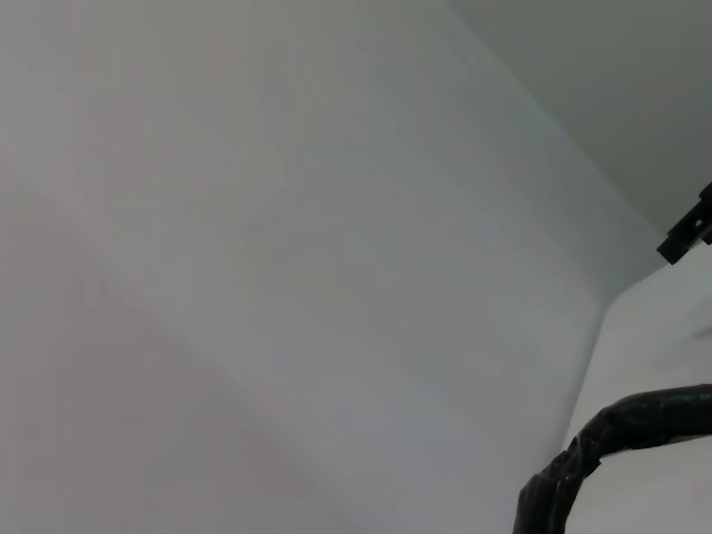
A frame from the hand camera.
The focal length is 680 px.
Work out how far the point at (594, 156) is from the camera's viewpoint. Answer: 817 mm
Work out how far the point at (472, 165) is from the camera's viewpoint. Answer: 711 mm
Work out how far the point at (554, 122) is from the camera's viewpoint. Answer: 813 mm
Work out how far the point at (611, 121) is from the camera's viewpoint. Answer: 788 mm
Work out how far the point at (406, 346) is from the camera's viewpoint. Answer: 545 mm
Work out how far the point at (95, 128) is from the camera's viewpoint. Answer: 465 mm
Between the point at (95, 128) and the point at (611, 121), how far is it? Answer: 579 mm
In the actual world, the point at (230, 398) is how far from the point at (594, 156)? Answer: 578 mm
